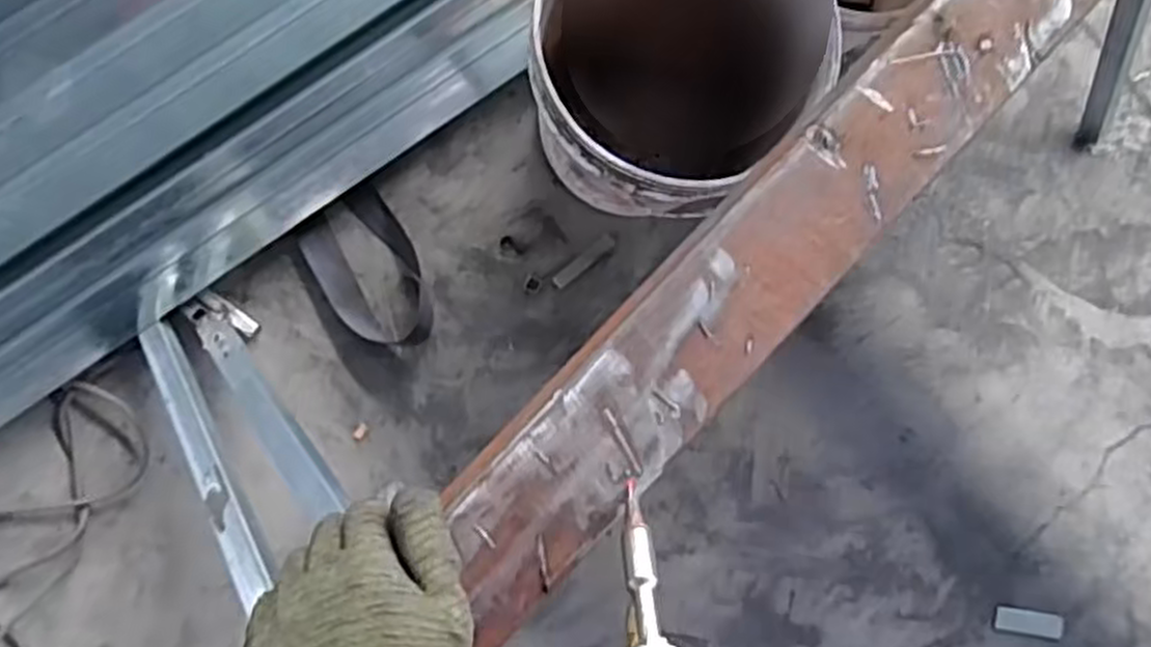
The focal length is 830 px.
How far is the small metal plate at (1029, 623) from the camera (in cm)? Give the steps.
Edges: (993, 616), (1065, 628)
Actual span ~ 10.1 cm
Apparent span = sqrt((1065 - 993)**2 + (628 - 616)**2) = 73 px
Depth = focal length * actual span / apparent span = 830 * 10.1 / 73 = 114.8 cm
